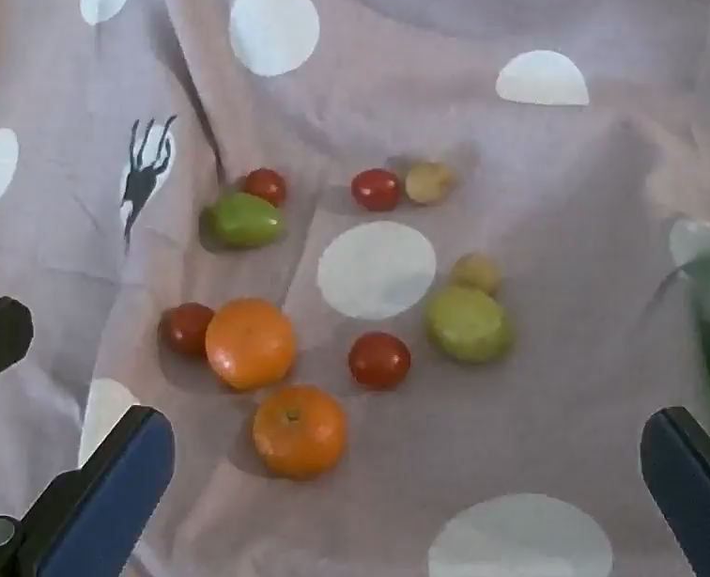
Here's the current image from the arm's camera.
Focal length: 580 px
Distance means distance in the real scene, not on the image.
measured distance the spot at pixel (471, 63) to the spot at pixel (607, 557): 13.0 inches.
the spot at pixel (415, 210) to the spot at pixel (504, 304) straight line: 3.5 inches.
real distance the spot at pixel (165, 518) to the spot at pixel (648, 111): 15.5 inches.
